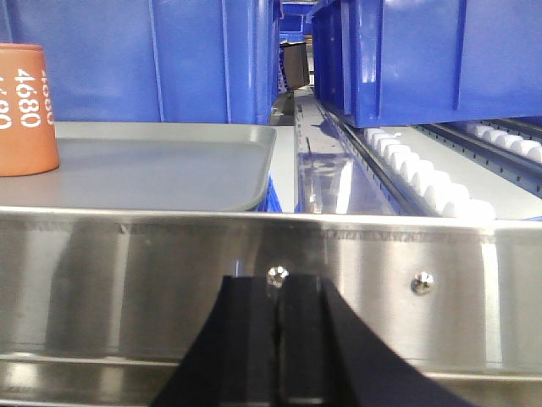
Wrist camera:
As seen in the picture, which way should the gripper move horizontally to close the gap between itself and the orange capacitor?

left

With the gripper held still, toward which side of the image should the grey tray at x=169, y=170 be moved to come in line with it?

right

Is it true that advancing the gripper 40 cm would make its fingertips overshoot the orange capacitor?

Yes

